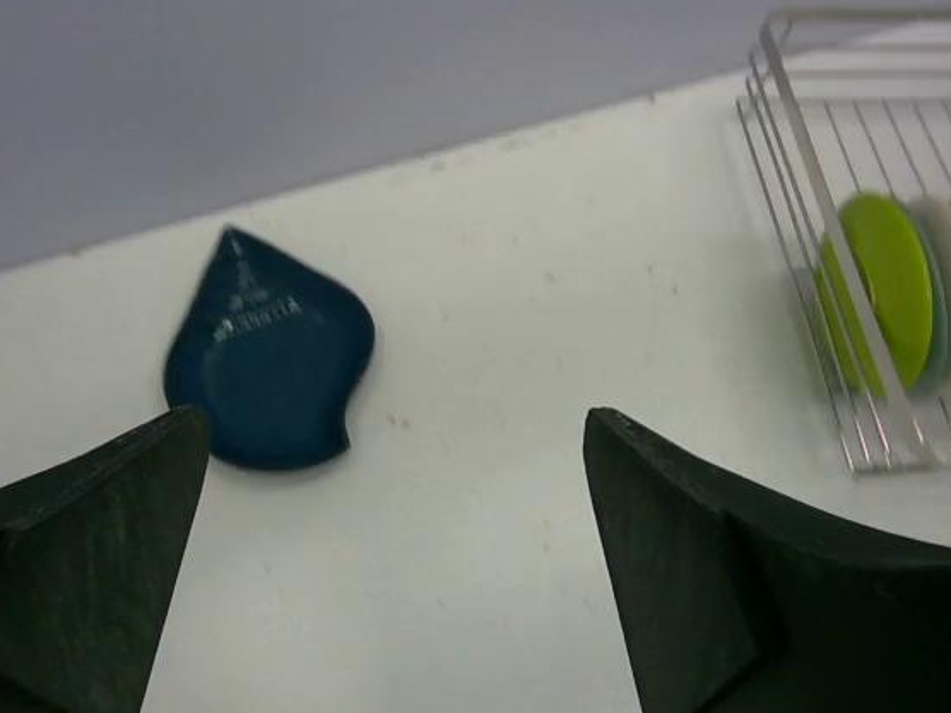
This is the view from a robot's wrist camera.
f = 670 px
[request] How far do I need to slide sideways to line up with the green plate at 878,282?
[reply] right 31.3 cm
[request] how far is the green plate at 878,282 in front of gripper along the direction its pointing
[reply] 23.2 cm
